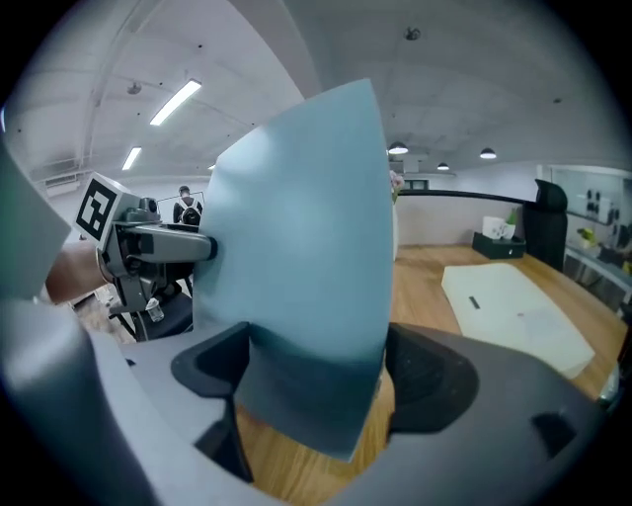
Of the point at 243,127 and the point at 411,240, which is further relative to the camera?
the point at 243,127

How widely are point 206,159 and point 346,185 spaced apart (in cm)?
673.0

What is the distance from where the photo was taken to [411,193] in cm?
58.4

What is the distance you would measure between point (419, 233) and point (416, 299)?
17.74 inches

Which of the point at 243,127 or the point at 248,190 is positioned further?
the point at 243,127

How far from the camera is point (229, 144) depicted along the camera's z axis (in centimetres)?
397.1

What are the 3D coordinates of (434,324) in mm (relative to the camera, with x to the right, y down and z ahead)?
(235, 148, 232)

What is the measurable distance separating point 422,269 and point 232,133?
558.1 cm

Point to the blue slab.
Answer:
[307, 238]

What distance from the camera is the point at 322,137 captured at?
2.83 inches

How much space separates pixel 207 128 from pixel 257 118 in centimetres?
142.7

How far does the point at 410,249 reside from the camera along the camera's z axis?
0.603 meters

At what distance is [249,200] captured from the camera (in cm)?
9.6

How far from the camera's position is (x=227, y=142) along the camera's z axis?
384.3 centimetres

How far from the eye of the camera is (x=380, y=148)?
2.37 inches

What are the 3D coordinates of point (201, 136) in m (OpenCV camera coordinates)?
(-3.349, -3.339, 3.091)

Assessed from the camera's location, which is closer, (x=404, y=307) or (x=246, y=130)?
(x=404, y=307)

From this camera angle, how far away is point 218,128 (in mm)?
3094
